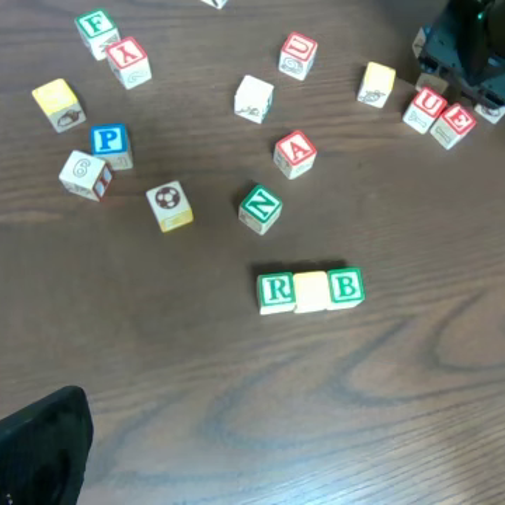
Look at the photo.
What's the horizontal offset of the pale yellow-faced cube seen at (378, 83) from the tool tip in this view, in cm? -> right by 7.3cm
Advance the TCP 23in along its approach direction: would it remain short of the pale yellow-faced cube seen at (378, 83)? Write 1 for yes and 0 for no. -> 0
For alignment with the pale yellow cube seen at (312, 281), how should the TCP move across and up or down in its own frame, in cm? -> right by 0.4cm, down by 12.4cm
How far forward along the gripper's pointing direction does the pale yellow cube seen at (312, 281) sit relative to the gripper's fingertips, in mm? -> 275mm
